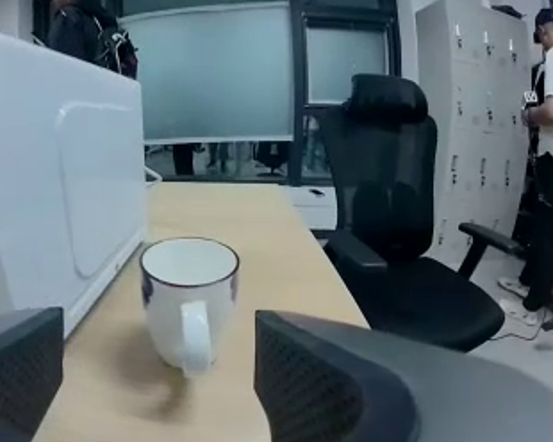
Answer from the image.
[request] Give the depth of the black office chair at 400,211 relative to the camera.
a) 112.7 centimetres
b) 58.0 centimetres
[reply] a
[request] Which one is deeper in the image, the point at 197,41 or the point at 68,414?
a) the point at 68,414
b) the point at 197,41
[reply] b
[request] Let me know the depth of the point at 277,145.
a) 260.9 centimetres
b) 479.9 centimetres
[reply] a
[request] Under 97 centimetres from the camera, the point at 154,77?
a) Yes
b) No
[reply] b
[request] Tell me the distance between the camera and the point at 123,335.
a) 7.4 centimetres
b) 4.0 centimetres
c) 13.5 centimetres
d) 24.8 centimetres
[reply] d
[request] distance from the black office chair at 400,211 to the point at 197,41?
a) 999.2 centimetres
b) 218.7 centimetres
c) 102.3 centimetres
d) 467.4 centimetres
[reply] b
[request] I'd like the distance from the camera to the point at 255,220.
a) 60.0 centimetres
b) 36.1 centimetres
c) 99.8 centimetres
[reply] a
